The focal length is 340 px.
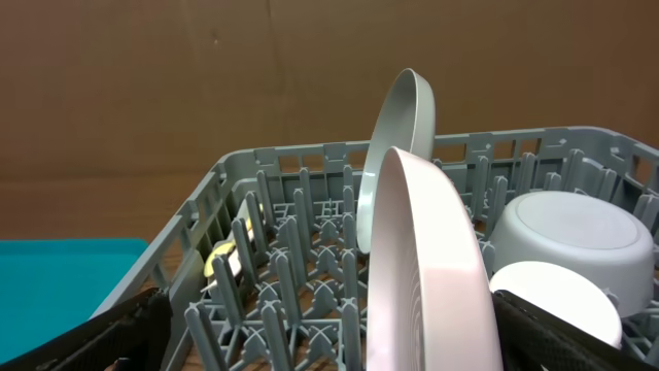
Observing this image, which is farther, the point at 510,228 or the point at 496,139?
the point at 496,139

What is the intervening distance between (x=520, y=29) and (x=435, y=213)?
1.814ft

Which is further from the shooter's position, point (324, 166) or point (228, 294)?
point (324, 166)

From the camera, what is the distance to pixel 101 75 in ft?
1.996

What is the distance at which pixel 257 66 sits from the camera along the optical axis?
0.574 meters

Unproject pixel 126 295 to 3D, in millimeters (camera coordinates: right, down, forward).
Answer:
(-142, 79, 235)

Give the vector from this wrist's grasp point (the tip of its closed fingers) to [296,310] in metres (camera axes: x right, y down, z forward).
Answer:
(-0.026, 0.075, 0.195)

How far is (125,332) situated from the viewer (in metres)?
0.074

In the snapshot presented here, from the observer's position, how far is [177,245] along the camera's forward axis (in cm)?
33.2

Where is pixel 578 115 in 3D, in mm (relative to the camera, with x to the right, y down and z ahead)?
(423, -114, 556)

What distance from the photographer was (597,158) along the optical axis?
0.408 m

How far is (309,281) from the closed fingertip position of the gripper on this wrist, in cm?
26.9

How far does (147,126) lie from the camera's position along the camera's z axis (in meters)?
0.646

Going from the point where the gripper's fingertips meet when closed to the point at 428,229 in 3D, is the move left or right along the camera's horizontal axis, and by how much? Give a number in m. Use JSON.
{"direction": "right", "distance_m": 0.027}

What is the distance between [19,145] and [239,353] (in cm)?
73.9

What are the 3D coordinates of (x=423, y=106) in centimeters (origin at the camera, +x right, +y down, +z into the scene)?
(7.5, -5.9, 25.7)

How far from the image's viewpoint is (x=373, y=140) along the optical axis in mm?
413

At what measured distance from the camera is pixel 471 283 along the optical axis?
0.253 ft

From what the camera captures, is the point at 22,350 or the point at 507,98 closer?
the point at 22,350

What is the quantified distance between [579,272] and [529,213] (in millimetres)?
59

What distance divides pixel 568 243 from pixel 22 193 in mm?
889

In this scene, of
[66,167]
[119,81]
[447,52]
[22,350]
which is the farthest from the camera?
[66,167]

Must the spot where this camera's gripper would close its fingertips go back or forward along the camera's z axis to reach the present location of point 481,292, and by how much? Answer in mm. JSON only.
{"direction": "back", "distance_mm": 18}

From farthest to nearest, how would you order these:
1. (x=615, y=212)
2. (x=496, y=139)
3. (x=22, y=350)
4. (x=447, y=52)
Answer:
(x=447, y=52)
(x=496, y=139)
(x=22, y=350)
(x=615, y=212)

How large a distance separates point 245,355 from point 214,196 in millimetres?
191

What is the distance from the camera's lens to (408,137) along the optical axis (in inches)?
13.50

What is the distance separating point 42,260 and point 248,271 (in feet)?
1.042
